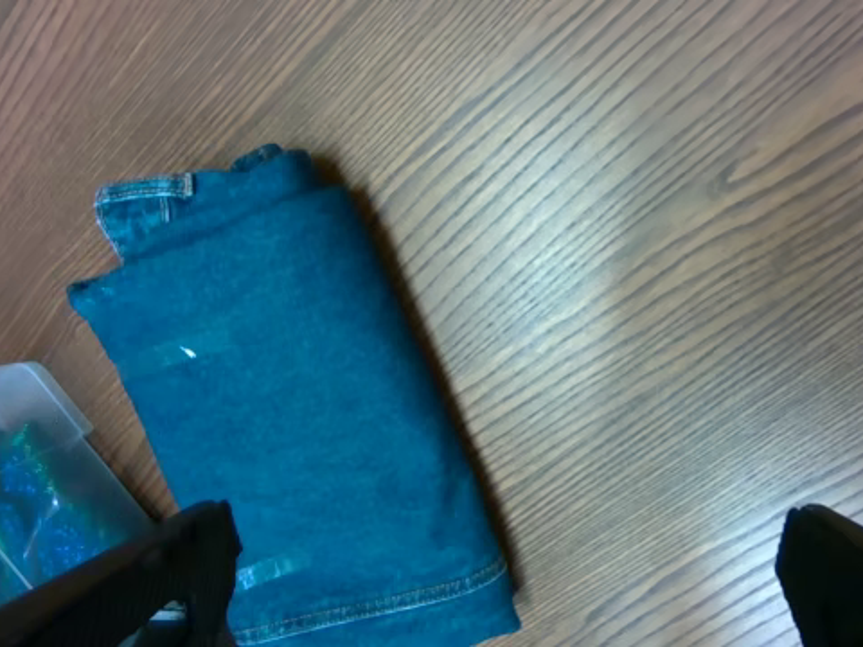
**Question:** Along the approach vector, what's the offset from the TCP to the garment at (243, 313)? [metres] Use a full sentence.
**Answer:** In the gripper's forward direction, the gap from the tips to the garment at (243, 313) measures 0.211 metres.

**Question:** Do I correct left or right to get aligned with the garment at (243, 313)? Use a full sentence.
**Answer:** To center on the garment at (243, 313), the arm must translate left.

